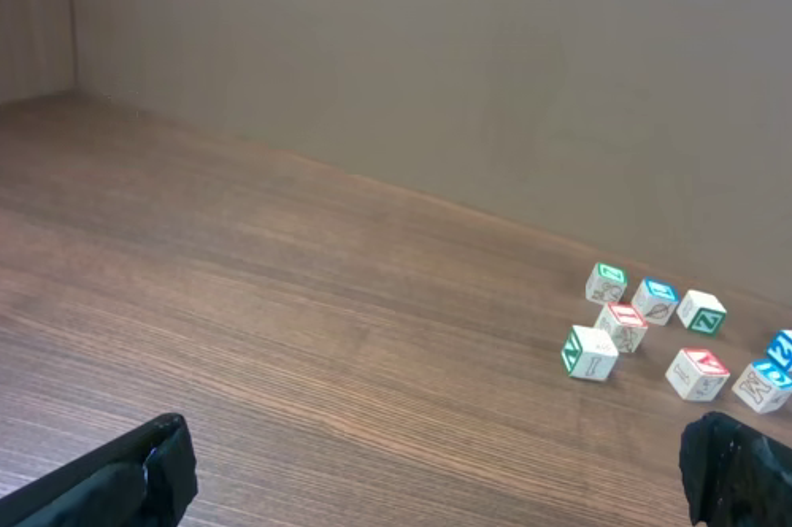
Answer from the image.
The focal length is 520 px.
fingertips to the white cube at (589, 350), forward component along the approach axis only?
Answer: 248 millimetres
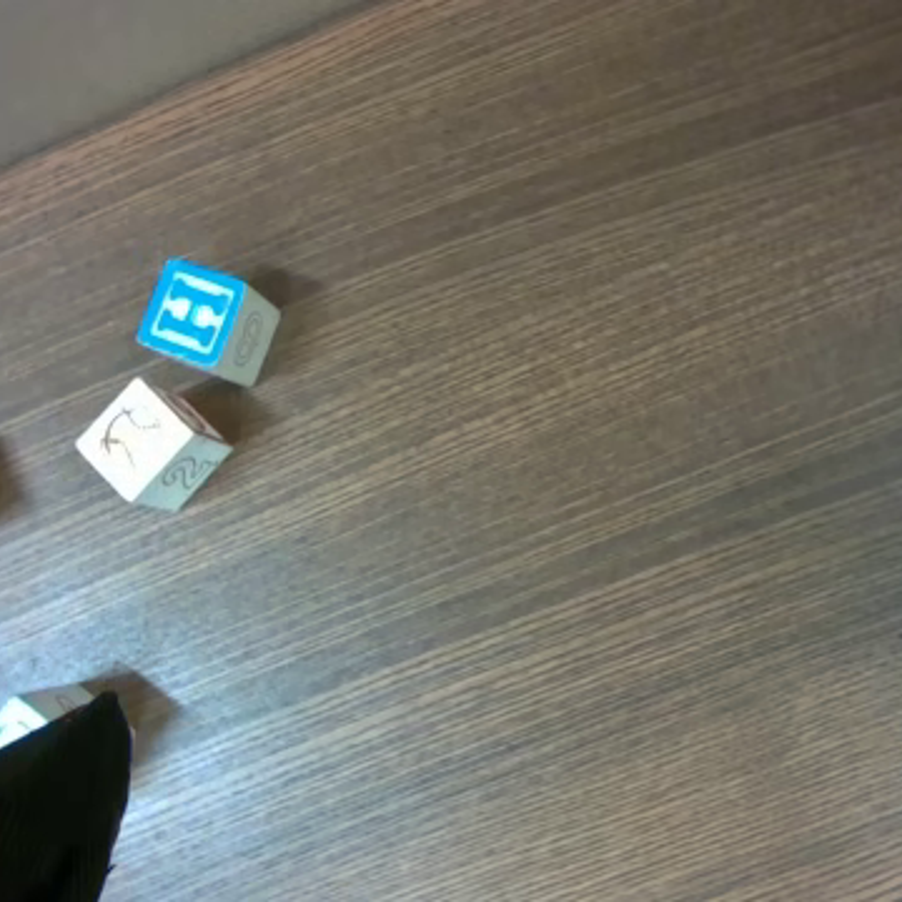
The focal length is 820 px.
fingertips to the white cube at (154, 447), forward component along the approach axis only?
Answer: 163 millimetres
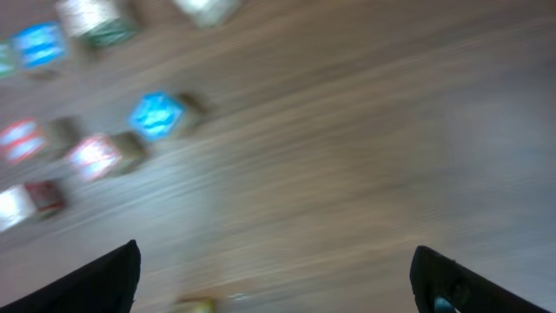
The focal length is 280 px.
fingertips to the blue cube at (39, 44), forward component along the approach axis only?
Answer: 180 millimetres
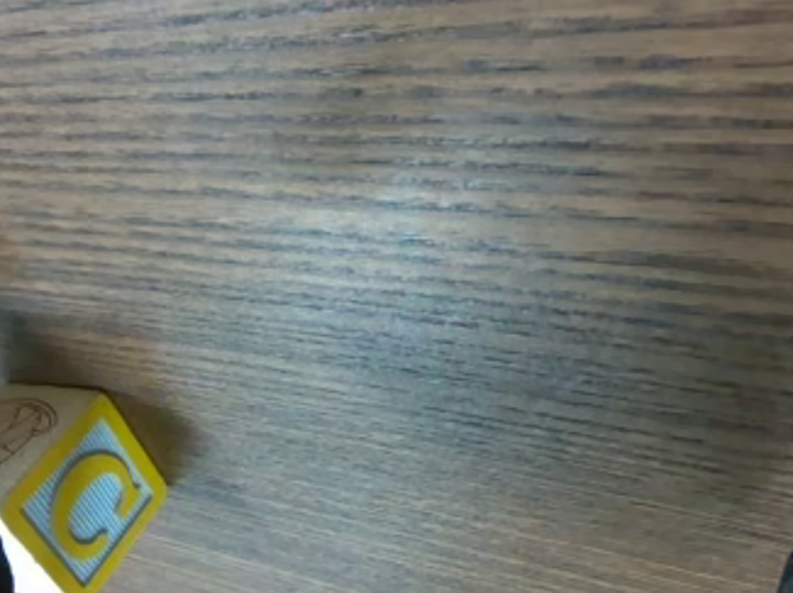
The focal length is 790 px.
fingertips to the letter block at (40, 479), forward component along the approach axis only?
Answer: 39 millimetres
